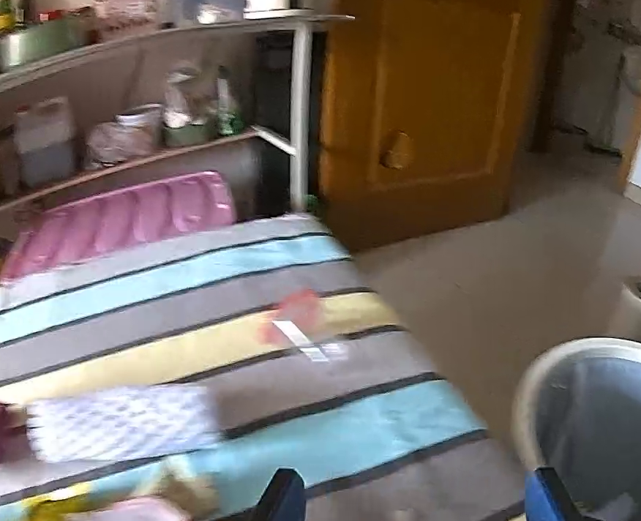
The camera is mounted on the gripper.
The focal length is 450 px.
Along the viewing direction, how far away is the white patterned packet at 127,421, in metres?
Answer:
0.208 m
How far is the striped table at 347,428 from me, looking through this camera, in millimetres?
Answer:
231 mm
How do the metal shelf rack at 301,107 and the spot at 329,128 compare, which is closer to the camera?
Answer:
the metal shelf rack at 301,107
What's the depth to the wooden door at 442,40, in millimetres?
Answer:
1179 mm
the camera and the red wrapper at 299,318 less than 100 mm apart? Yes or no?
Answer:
no
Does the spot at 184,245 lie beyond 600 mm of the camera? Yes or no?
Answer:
no
